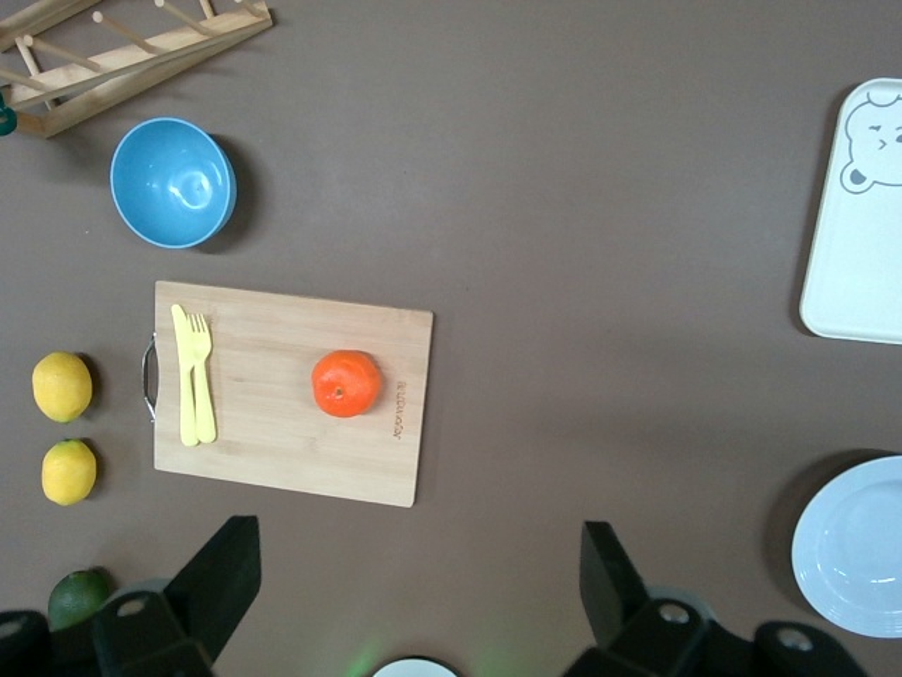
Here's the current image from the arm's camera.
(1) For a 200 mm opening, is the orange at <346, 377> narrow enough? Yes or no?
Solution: Yes
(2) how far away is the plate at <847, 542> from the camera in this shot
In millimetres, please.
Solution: 632 mm
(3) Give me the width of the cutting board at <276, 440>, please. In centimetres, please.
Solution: 32.5 cm
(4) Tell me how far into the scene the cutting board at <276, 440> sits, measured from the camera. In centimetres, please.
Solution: 66.2 cm
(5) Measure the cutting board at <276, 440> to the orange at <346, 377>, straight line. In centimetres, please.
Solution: 15.2 cm
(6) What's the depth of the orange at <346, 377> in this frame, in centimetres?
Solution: 58.3 cm
